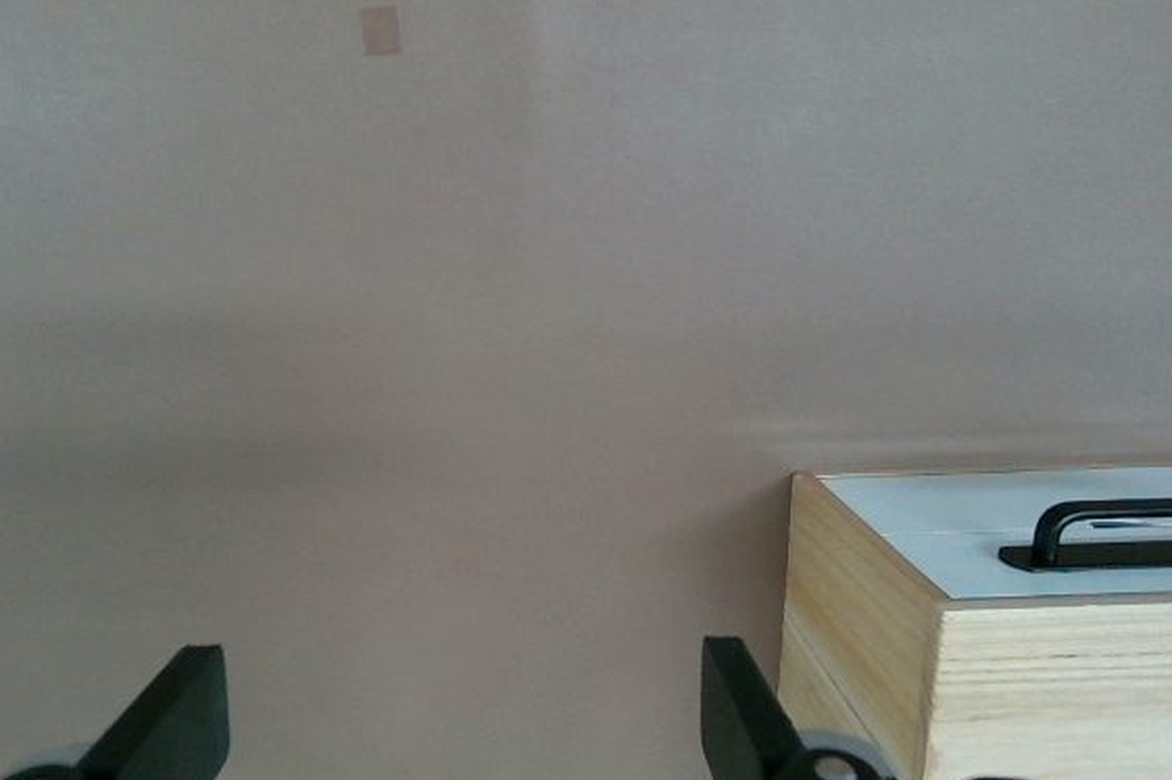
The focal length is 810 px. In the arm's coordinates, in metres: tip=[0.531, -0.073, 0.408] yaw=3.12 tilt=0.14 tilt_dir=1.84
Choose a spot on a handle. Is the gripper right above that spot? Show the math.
Handle: pixel (1043, 555)
Going straight down, the gripper lands at: (480, 309)
Error right in the picture ≈ 0.319 m
Error up in the picture ≈ -0.123 m
Picture right, in the arm's axes = (cos(yaw), sin(yaw)) = (cos(3.12), sin(3.12)) = (-1.000, 0.022)
Picture up, in the arm's axes = (-sin(yaw), cos(yaw)) = (-0.022, -1.000)
Move = error right * picture right + error up * picture up = 0.319 * (-1.000, 0.022) + (-0.123) * (-0.022, -1.000) = (-0.316, 0.130) m
Goal = tip + move = (0.531, -0.073) + (-0.316, 0.130) = (0.215, 0.057) m
Length of the move = sqrt((-0.316)^2 + 0.130^2) = 0.342 m
Lined up (within 0.02 m)? 0.342 >= 0.02, so no
